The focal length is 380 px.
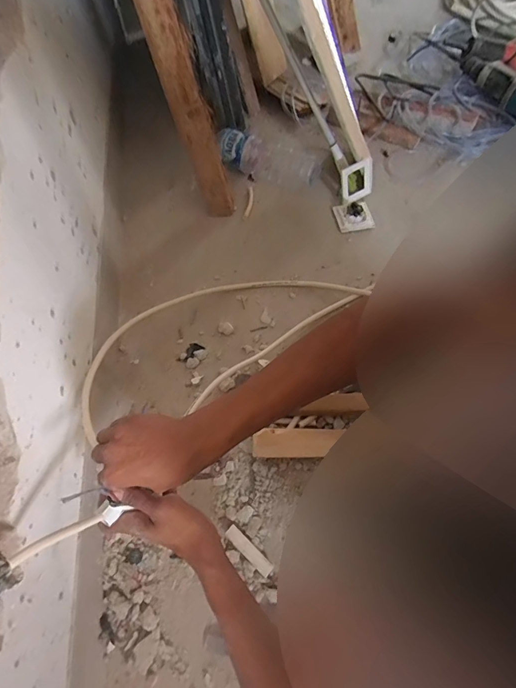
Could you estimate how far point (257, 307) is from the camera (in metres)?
0.800

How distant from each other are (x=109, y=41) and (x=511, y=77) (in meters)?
1.065

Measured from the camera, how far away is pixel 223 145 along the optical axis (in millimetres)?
954

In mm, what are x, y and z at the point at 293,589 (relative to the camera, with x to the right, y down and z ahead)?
(53, 362, 550)

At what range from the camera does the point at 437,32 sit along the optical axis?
1132 mm

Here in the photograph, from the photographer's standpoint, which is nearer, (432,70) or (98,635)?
(98,635)

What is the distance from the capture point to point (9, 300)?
44.8 cm

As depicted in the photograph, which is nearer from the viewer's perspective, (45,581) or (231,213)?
(45,581)

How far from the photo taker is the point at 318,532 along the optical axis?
583 mm

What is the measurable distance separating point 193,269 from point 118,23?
0.899 metres

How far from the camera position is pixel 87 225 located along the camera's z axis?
2.369 feet

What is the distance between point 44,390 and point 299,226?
25.19 inches

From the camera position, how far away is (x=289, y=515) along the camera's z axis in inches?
23.59

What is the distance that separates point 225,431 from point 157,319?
1.566 ft

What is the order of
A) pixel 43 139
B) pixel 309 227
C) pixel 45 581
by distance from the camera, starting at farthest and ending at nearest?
pixel 309 227
pixel 43 139
pixel 45 581

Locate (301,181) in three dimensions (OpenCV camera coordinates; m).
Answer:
(0.105, -0.387, 0.932)

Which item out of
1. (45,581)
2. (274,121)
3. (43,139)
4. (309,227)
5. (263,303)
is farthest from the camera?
(274,121)

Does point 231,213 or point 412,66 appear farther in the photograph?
point 412,66

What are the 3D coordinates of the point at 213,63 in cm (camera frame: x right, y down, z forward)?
(-10.5, -66.2, 94.0)

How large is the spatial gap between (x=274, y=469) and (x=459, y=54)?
1201 mm

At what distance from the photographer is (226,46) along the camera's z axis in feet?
3.008

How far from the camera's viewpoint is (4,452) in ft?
1.354

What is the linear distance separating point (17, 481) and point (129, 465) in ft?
0.484
